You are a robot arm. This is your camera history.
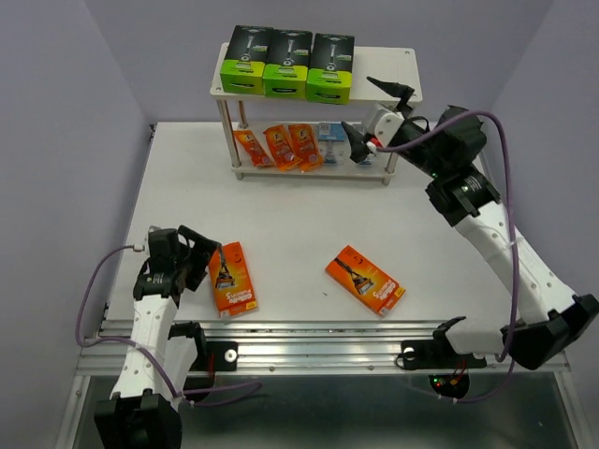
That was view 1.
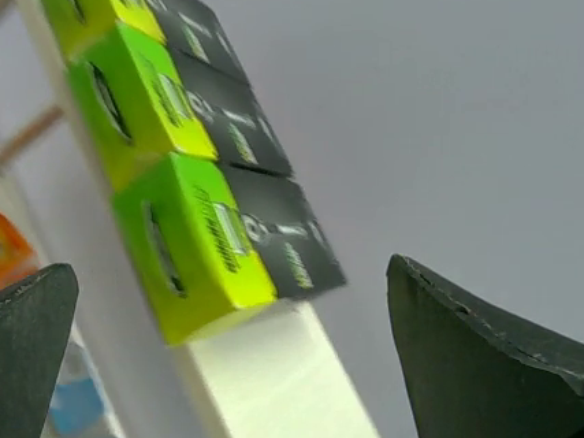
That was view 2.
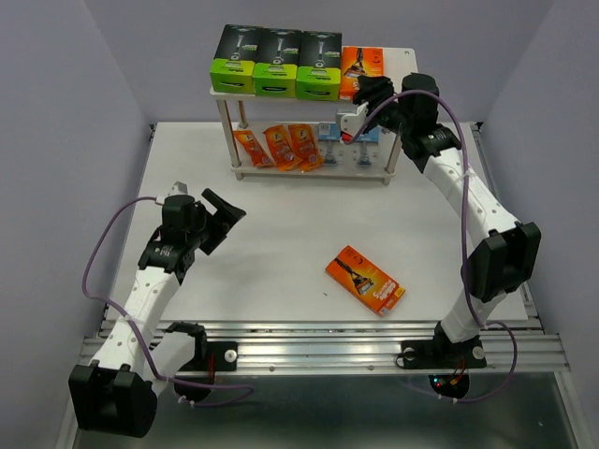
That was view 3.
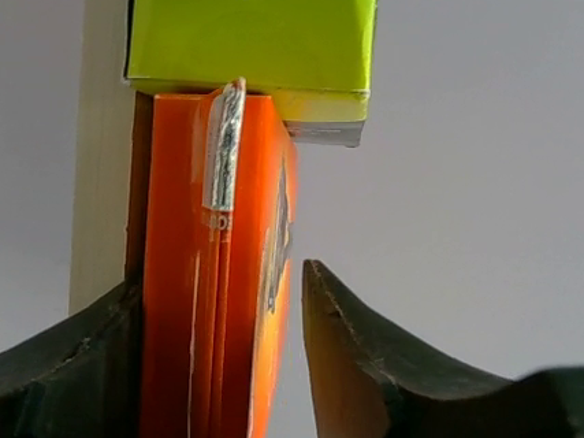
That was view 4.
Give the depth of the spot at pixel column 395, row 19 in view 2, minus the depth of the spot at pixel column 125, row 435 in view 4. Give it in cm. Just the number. 42.6
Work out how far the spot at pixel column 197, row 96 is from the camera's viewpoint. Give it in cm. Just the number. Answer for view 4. 10.9
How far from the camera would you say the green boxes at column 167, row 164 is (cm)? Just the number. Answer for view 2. 30.6
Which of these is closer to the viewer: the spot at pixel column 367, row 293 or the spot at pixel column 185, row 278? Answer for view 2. spot at pixel column 185, row 278
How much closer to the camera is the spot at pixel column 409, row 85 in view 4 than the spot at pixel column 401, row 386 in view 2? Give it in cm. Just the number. 17.8
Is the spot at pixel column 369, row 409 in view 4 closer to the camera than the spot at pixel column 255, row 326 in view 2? Yes
